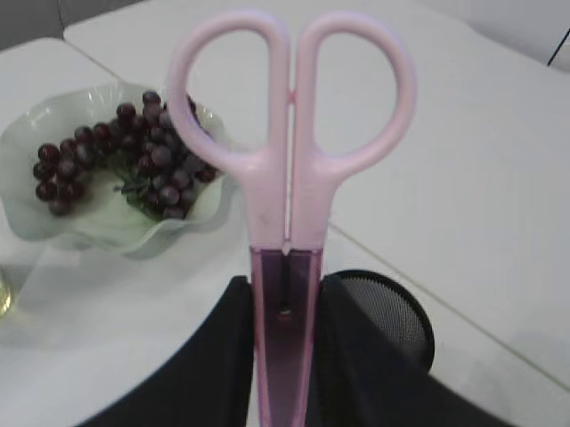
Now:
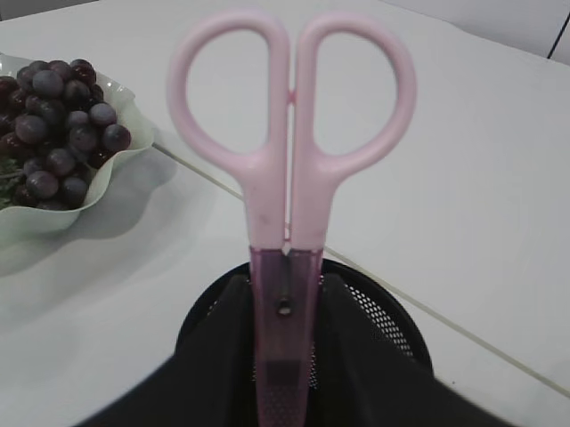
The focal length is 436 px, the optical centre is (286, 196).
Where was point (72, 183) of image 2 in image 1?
[187, 194]
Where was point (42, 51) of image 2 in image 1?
[121, 58]
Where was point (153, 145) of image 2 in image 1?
hidden
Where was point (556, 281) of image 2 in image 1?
[524, 272]
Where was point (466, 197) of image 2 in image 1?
[465, 203]
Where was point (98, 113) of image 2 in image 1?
hidden
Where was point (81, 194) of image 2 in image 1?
[192, 201]
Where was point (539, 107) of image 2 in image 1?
[533, 119]
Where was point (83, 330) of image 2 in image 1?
[207, 297]
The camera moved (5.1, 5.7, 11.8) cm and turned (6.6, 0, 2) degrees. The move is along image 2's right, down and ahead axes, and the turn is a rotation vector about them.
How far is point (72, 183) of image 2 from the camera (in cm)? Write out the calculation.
Same point in image 1: (187, 194)
Lens distortion: small
Corrected for the turn = (187, 194) rotated by (-6.6, 0, -2) degrees = (187, 248)
Disparity in x = 187 - 72 = 115 px
Pixels from centre = 187 - 286 = -99 px
Depth = (focal length * move right - pixels from centre * move ahead) / disparity = (436 * 5.1 - (-99) * 11.8) / 115 = (2223.6 - (-1168.2)) / 115 = 3391.8 / 115 = 29.5 cm
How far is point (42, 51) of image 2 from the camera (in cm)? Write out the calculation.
Same point in image 1: (121, 58)
Lens distortion: small
Corrected for the turn = (121, 58) rotated by (-6.6, 0, -2) degrees = (122, 117)
Disparity in x = 122 - 42 = 80 px
Pixels from centre = 122 - 286 = -164 px
Depth = (focal length * move right - pixels from centre * move ahead) / disparity = (436 * 5.1 - (-164) * 11.8) / 80 = (2223.6 - (-1935.2)) / 80 = 4158.8 / 80 = 52.0 cm
